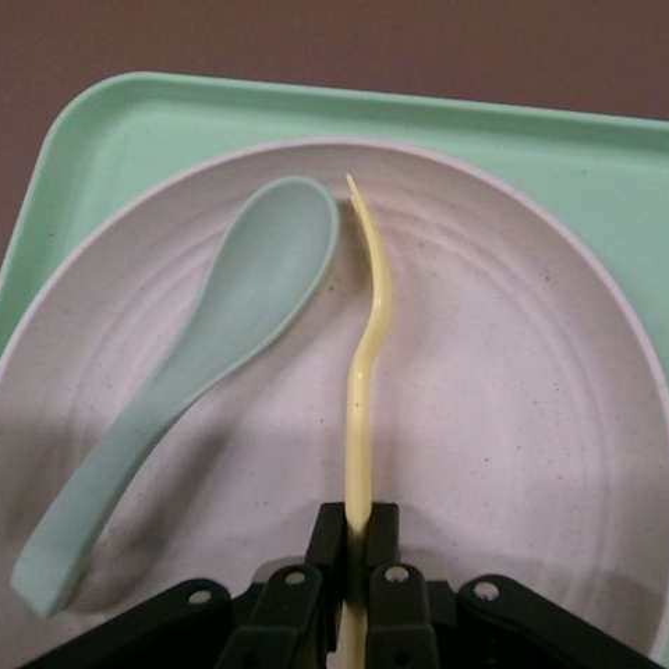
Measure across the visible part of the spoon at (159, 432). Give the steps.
Physical size ≈ 14.2 cm
Edges: (41, 615), (320, 186)
Size in pixels = √((320 - 41)² + (615 - 186)²) = 512 px
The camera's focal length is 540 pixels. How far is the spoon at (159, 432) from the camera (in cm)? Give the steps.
Distance = focal length × physical size / size in pixels = 540 × 14.2 / 512 = 15.0 cm
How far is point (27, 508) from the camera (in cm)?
16.2
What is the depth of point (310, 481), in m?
0.166
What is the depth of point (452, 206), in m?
0.167
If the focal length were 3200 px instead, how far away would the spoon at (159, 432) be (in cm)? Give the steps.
Distance = focal length × physical size / size in pixels = 3200 × 14.2 / 512 = 88.8 cm
